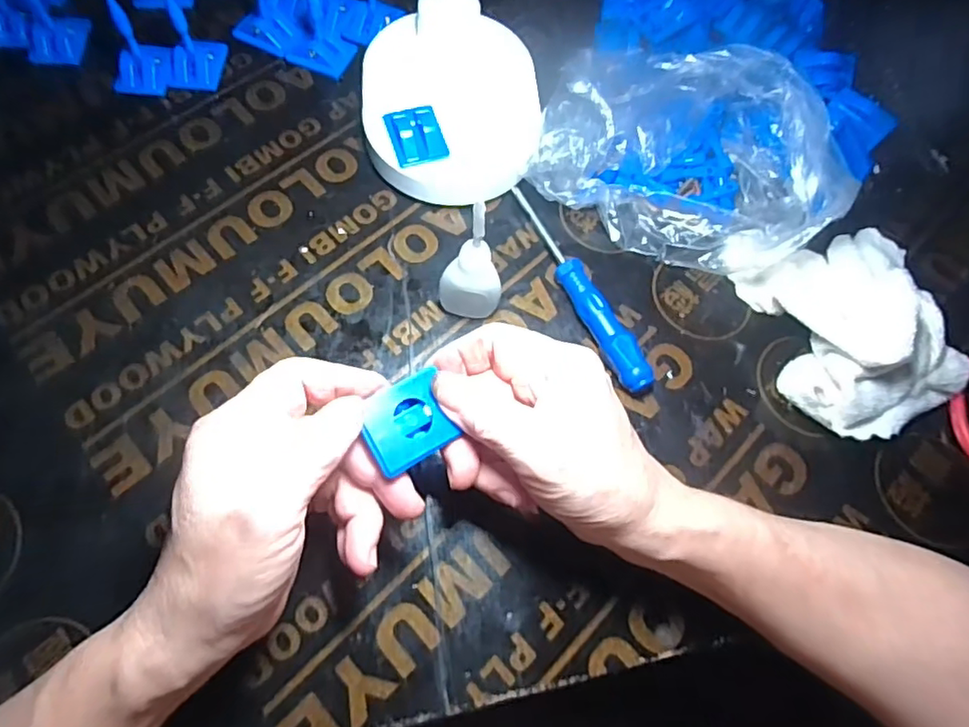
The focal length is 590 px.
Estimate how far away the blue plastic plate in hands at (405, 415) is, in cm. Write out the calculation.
Opposite edges: (434, 366), (388, 479)
Real size ≈ 5.4 cm
Size in pixels = √((434 - 388)² + (479 - 366)²) = 122 px
Depth = focal length · real size / size in pixels = 590 · 5.4 / 122 = 26.1 cm
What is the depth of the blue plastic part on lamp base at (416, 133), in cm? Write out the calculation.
Opposite edges: (407, 108), (427, 164)
Real size ≈ 3.8 cm
Size in pixels = √((427 - 407)² + (164 - 108)²) = 59 px
Depth = focal length · real size / size in pixels = 590 · 3.8 / 59 = 38.0 cm
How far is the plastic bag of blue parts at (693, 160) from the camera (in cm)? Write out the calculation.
Opposite edges: (527, 175), (853, 175)
Real size ≈ 21.7 cm
Size in pixels = 853 - 527 = 326 px
Depth = focal length · real size / size in pixels = 590 · 21.7 / 326 = 39.3 cm
